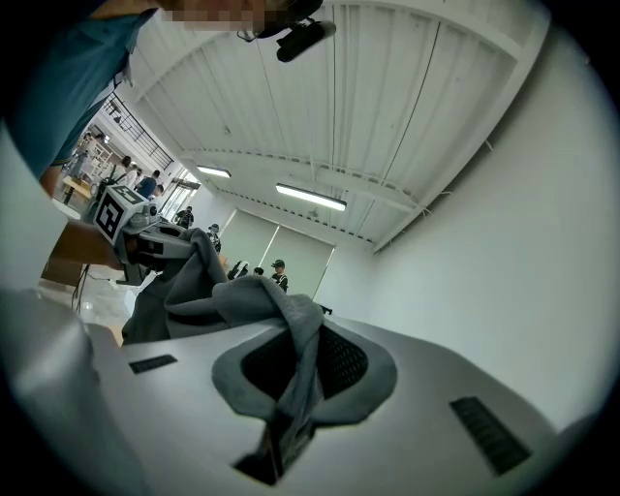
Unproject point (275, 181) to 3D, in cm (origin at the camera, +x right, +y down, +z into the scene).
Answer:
(-69.1, -130.3, 270.4)

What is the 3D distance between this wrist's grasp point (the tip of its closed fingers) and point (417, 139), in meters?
1.713

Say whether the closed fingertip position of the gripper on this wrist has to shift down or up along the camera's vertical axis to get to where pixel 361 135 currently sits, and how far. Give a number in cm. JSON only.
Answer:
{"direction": "up", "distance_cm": 122.4}

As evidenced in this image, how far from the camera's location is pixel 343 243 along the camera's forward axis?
3536 mm

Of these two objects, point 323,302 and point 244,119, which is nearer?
point 244,119

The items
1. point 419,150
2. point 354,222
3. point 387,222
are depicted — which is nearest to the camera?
point 419,150

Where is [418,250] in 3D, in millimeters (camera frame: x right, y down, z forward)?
(1311, 34, 1538)

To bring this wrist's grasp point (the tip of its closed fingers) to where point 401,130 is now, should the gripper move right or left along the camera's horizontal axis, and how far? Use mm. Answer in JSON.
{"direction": "right", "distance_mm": 847}

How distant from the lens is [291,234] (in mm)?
3892

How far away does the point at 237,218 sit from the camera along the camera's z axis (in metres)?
4.179

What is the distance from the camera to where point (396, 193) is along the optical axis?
5.485 feet

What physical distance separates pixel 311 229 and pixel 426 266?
9.161 feet

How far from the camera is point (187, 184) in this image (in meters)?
4.662

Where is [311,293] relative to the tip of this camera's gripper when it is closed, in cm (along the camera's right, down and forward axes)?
(2.6, 102.3, 326.5)

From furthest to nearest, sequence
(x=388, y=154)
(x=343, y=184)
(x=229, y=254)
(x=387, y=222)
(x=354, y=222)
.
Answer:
(x=229, y=254) > (x=354, y=222) > (x=387, y=222) > (x=343, y=184) > (x=388, y=154)

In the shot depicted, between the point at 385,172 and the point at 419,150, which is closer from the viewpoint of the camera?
the point at 419,150

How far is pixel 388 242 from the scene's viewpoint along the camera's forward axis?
2794 mm

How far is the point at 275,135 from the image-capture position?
1.673 m

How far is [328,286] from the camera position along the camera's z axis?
3280mm

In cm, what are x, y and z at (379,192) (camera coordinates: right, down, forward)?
(88.0, -71.1, 171.3)

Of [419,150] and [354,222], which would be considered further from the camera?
[354,222]

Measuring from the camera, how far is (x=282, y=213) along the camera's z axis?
3.953 m

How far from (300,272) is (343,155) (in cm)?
271.2

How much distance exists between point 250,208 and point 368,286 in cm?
384.7

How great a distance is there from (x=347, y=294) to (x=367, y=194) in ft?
7.270

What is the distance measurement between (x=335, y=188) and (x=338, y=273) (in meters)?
1.931

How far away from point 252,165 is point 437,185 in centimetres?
262.0
